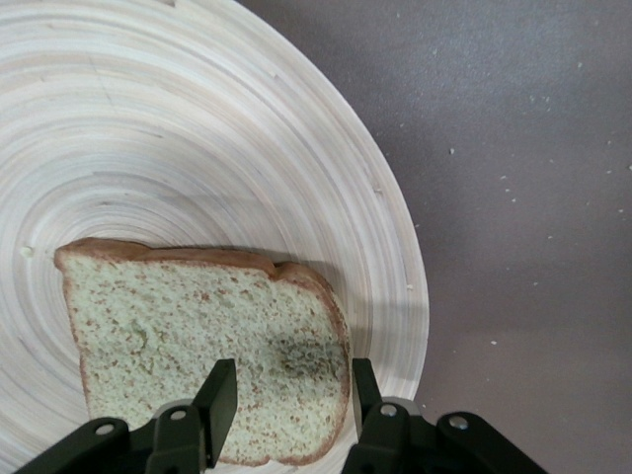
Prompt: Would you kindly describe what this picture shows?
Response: A slice of bread lies on a pale, swirl-patterned round plate on a grey-brown surface dotted with crumbs, with two black gripper fingers positioned at the bottom.

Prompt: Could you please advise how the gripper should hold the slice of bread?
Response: Gently, without squashing it

Prompt: Looking at this photo, what's the depth of the bread located at x=177, y=316? Round it. Answer in a sentence.
Response: In camera coordinates, the bread located at x=177, y=316 has a depth of 0.17 metres.

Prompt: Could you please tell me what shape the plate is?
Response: Round

